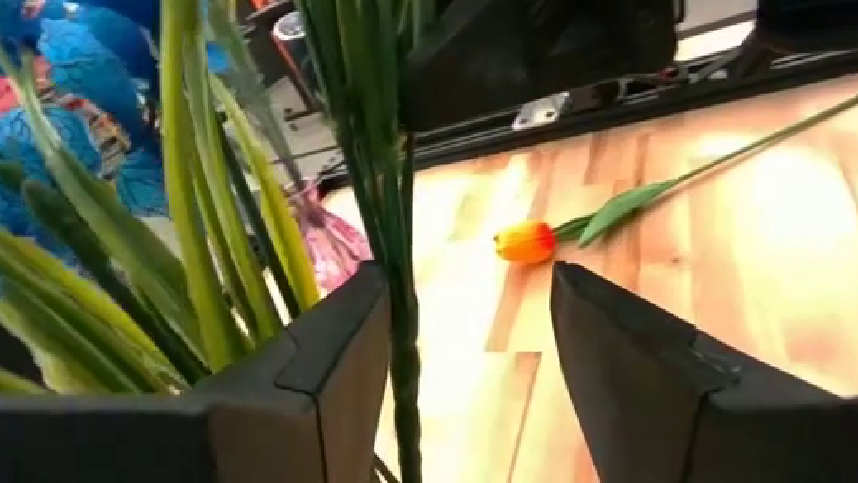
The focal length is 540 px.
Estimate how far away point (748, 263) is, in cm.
32.3
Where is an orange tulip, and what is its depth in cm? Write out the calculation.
Position in the image: (524, 242)
Endpoints: (495, 242), (556, 242)
Size in the image = 556 − 495 = 61 px
Physical size ≈ 4.5 cm
Depth = focal length × physical size ÷ size in the image = 540 × 4.5 ÷ 61 = 39.8 cm
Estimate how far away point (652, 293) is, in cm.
33.8
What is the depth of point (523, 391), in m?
0.319
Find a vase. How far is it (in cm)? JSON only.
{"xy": [338, 243], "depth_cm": 46.9}
